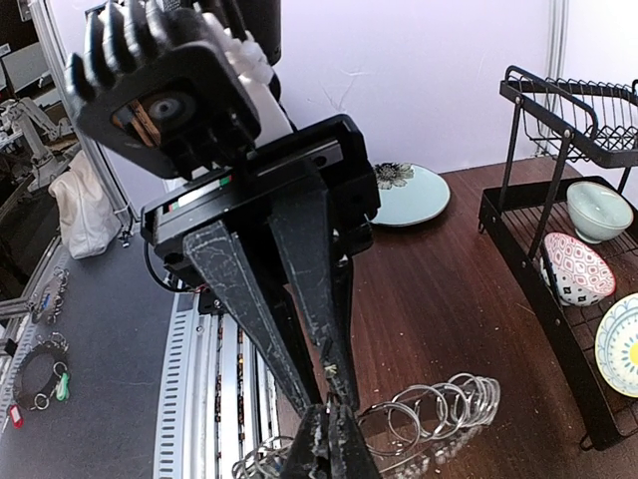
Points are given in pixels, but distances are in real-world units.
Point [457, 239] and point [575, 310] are 222 millimeters apart.
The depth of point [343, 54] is 557 millimeters.
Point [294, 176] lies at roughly 121 millimeters from the camera.
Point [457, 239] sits 515 millimeters from the camera.
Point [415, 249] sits 511 millimeters from the camera.
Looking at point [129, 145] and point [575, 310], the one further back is point [575, 310].
